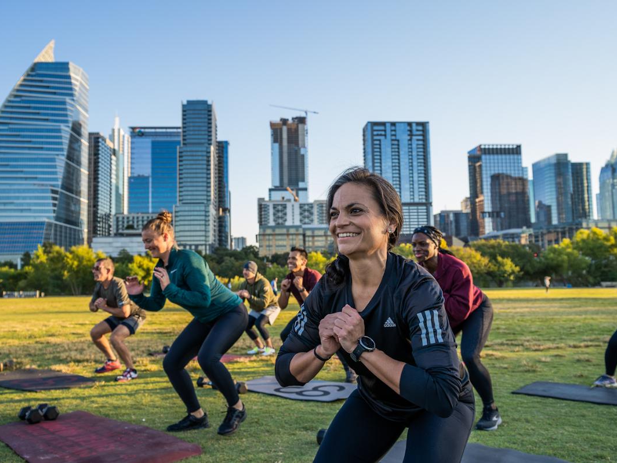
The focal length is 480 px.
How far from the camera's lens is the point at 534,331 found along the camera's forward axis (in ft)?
52.2

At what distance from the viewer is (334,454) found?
2.51 metres

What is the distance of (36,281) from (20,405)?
273 feet

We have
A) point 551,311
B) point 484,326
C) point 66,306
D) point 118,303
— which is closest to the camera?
point 484,326

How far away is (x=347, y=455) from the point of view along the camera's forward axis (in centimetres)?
250

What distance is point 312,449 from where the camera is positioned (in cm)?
461

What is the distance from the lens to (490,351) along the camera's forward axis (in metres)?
11.5

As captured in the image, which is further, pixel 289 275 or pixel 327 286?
pixel 289 275

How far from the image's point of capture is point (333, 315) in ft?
7.54

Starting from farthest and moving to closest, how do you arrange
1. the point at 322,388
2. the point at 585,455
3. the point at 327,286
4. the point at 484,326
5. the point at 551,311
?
1. the point at 551,311
2. the point at 322,388
3. the point at 484,326
4. the point at 585,455
5. the point at 327,286

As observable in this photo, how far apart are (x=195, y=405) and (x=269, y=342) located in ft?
20.3

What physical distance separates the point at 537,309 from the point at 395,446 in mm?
24198

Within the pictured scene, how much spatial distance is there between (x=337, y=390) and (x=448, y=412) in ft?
17.2

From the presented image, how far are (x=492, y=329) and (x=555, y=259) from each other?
6965cm

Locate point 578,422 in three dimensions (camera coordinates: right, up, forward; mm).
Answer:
(3049, -2155, 5503)

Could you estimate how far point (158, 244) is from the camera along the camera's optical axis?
5.37 meters

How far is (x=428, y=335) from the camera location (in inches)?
85.4

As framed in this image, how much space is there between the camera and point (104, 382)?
812 centimetres

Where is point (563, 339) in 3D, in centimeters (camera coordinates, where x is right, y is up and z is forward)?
(719, -303, 1371)

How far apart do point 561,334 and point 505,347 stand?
3.77m

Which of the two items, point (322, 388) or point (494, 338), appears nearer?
point (322, 388)

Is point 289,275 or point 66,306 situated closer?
point 289,275

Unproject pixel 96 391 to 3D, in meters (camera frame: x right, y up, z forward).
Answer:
(-3.27, -2.47, 7.35)
